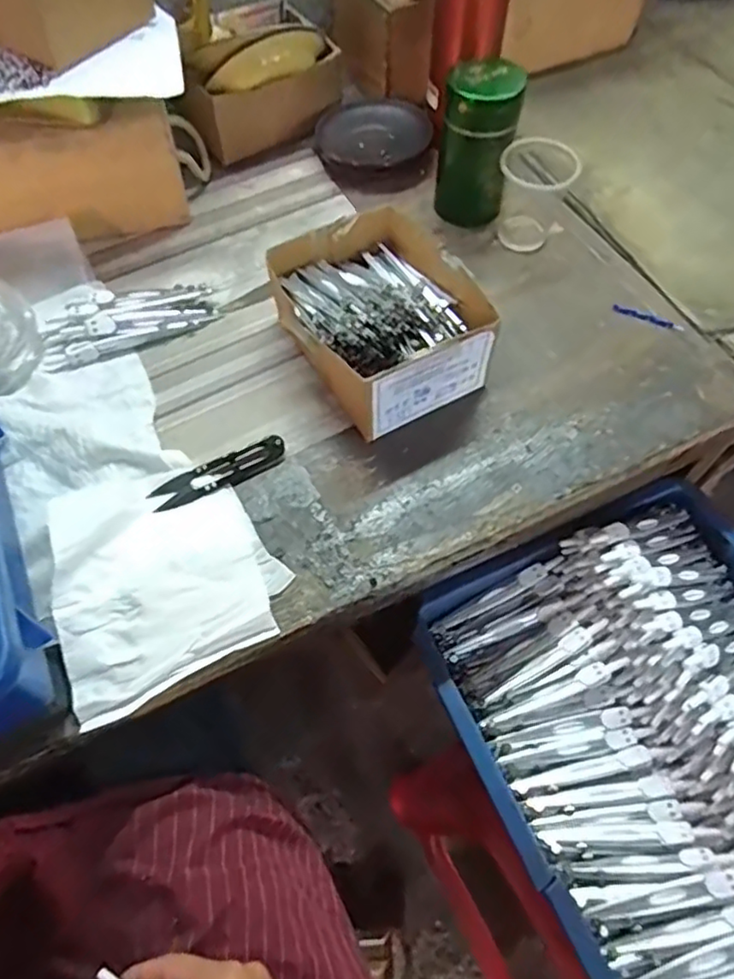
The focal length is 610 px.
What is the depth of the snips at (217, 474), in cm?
44.3
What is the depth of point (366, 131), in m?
0.61
